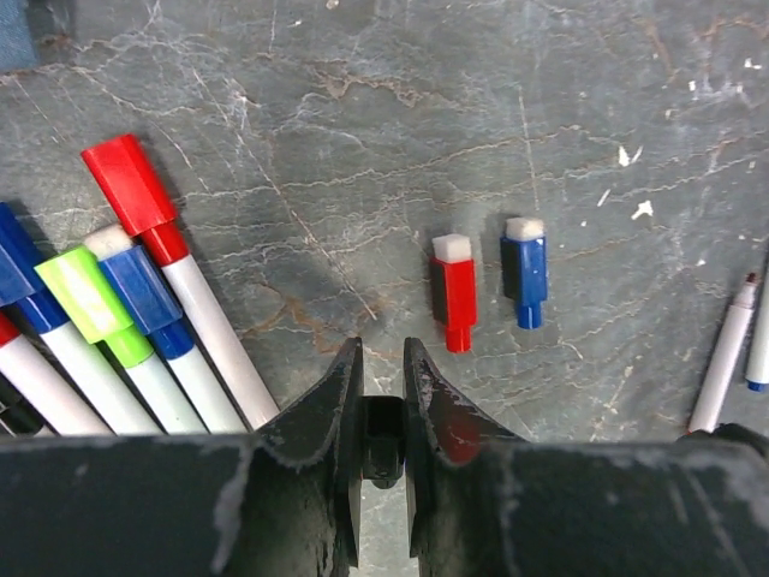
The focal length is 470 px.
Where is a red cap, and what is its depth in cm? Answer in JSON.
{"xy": [118, 165], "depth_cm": 11.6}
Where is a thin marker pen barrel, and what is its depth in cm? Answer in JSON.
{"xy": [733, 333], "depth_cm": 22.1}
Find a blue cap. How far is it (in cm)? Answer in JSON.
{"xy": [22, 287], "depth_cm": 11.4}
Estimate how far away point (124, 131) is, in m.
0.125
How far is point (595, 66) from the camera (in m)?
0.169
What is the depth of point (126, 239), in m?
0.120
